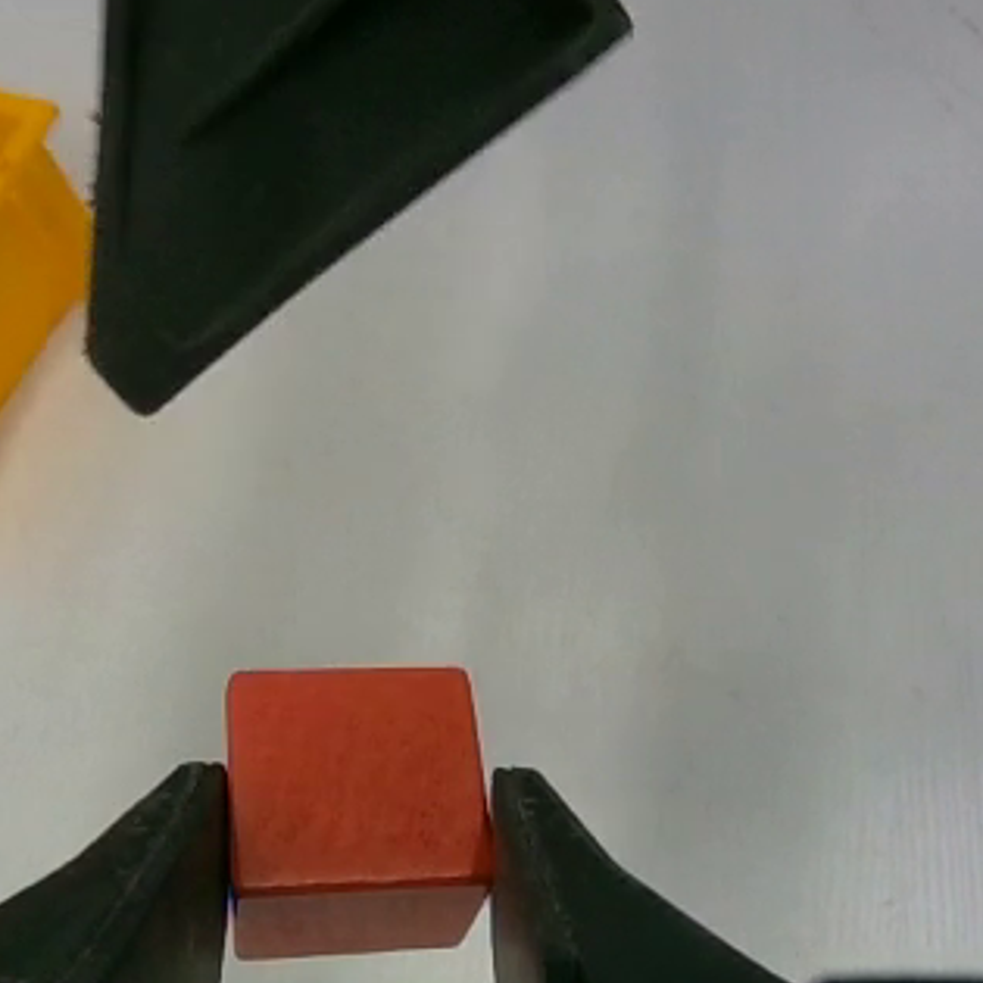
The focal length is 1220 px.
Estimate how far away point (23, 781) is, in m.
0.449
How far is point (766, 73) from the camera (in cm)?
51.9
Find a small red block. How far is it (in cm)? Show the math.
Pixel: (357, 781)
Endpoints: (354, 668), (363, 952)
Size in pixels = √((363 − 354)² + (952 − 668)²) = 284 px
True size ≈ 3.5 cm
Distance = focal length × true size ÷ size in pixels = 1220 × 3.5 ÷ 284 = 15.0 cm
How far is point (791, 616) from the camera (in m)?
0.420
